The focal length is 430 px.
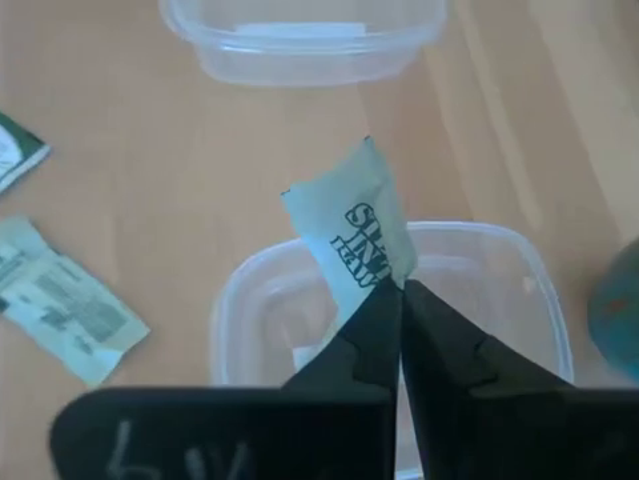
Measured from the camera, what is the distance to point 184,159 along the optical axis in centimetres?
23.5

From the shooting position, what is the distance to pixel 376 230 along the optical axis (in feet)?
0.34

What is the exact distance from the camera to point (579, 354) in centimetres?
22.6

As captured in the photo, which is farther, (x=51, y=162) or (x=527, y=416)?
(x=51, y=162)

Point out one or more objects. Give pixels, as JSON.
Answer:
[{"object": "clear plastic bin", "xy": [530, 320]}]

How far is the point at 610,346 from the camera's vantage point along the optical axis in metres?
0.21

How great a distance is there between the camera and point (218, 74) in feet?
0.81

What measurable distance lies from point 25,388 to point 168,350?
5.9 centimetres

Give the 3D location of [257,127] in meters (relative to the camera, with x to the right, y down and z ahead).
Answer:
(-0.034, -0.063, 0.245)

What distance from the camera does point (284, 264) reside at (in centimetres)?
22.2

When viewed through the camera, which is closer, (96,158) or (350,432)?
(350,432)

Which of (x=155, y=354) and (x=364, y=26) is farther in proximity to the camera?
(x=364, y=26)

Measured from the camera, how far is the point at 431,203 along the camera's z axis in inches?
9.56

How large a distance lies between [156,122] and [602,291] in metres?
0.25

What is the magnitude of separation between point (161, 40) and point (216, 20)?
0.03 metres

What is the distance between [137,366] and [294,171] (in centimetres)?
12.2

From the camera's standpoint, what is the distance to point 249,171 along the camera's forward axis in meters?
0.24

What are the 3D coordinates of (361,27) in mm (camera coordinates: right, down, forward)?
(27, -135, 273)
